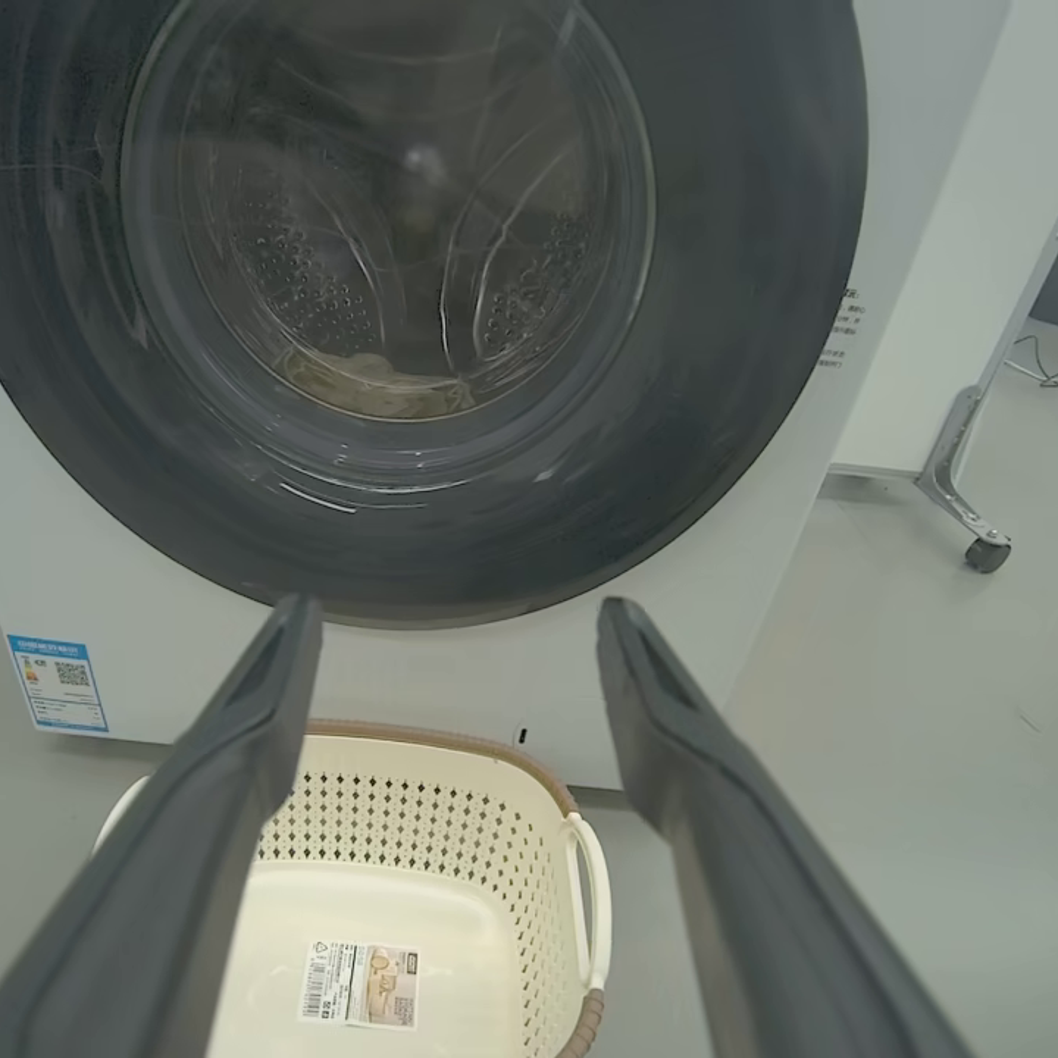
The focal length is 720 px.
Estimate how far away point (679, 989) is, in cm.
52.6
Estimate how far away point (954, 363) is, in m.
1.13
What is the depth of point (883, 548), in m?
1.14
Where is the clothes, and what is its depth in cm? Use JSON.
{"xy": [376, 385], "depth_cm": 49.7}
